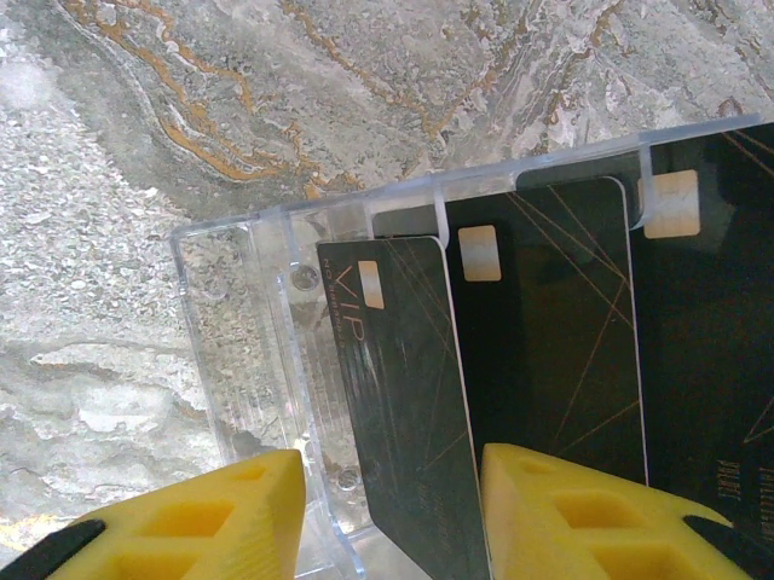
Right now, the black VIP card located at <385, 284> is 3.8 cm from the gripper tips.
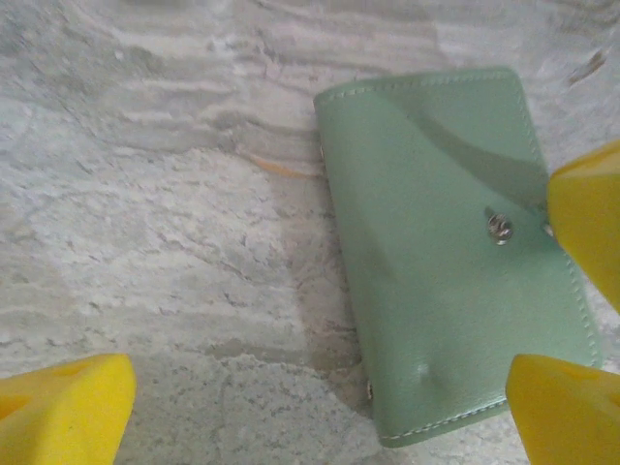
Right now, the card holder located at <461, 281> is 4.9 cm from the gripper tips.
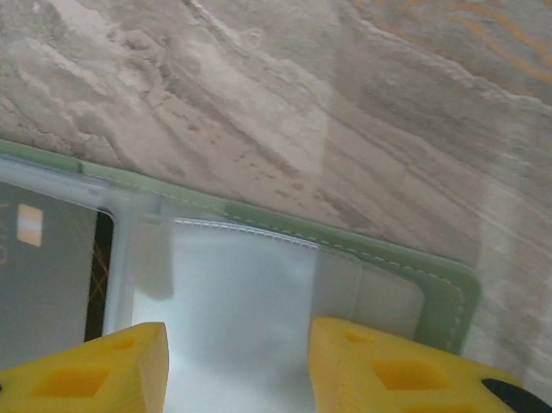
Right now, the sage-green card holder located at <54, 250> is 6.0 cm from the gripper tips.
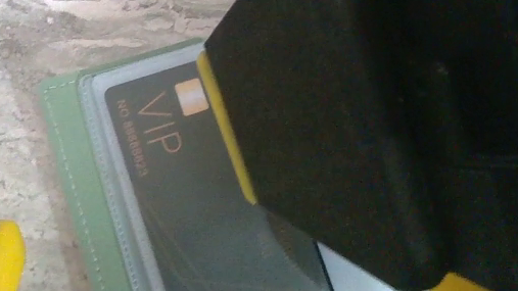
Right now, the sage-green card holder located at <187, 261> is 3.4 cm from the gripper tips.
